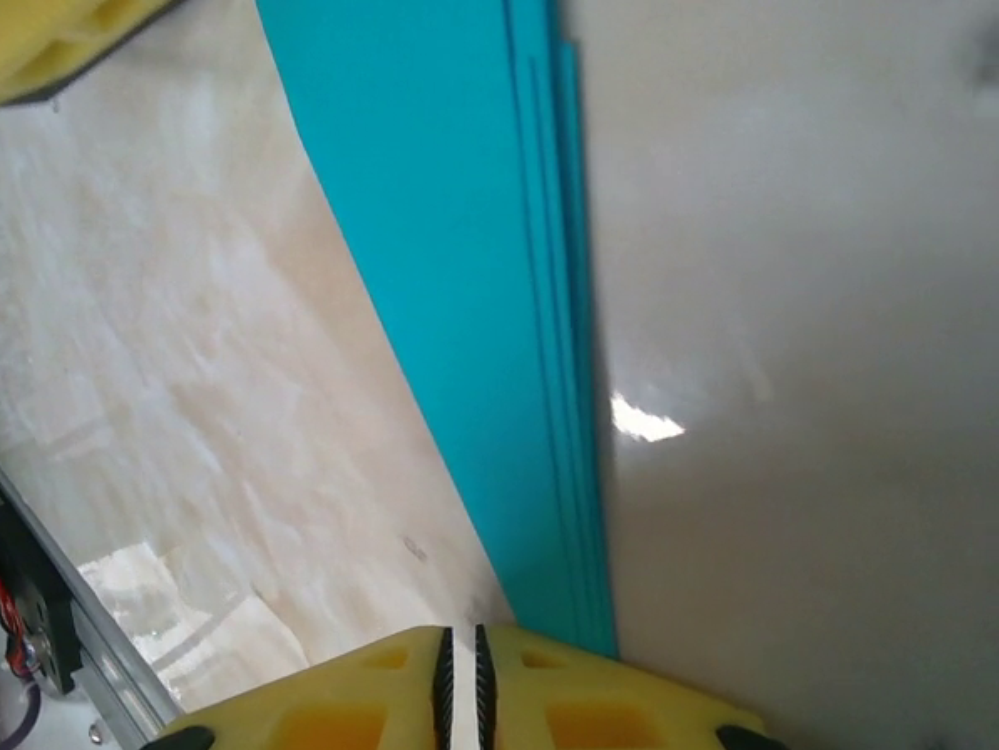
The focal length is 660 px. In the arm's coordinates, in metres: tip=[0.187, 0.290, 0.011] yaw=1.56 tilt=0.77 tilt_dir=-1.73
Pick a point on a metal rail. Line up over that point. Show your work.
Metal rail: at (96, 670)
Spot straight below the gripper: (487, 643)
Gap right in the image ≈ -0.230 m
Gap up in the image ≈ -0.145 m
Image right, in the arm's axes = (cos(yaw), sin(yaw)) = (cos(1.56), sin(1.56)) = (0.011, 1.000)
Image up, in the arm's axes = (-sin(yaw), cos(yaw)) = (-1.000, 0.011)
Move = gap right × image right + gap up × image up = -0.230 × (0.011, 1.000) + (-0.145) × (-1.000, 0.011) = (0.142, -0.232) m
Target = tip + move = (0.187, 0.290) + (0.142, -0.232) = (0.329, 0.058) m
Length of the move = √(0.142² + (-0.232)²) = 0.272 m
Lined up before moving (within 0.02 m)? 0.272 ≥ 0.02, so no
